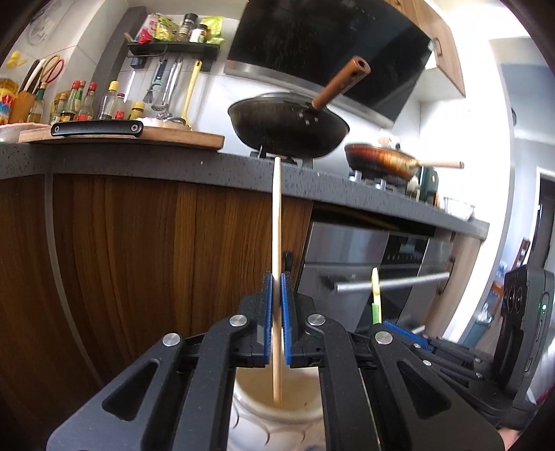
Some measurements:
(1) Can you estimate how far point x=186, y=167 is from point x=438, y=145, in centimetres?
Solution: around 137.2 centimetres
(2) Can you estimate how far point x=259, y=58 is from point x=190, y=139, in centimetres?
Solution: around 71.0 centimetres
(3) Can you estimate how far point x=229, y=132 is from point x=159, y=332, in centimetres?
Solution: around 73.8 centimetres
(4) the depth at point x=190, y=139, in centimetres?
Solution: around 21.6 centimetres
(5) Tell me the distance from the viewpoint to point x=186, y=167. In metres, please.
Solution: around 0.251 metres
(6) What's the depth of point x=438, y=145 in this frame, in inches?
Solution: around 37.2 inches
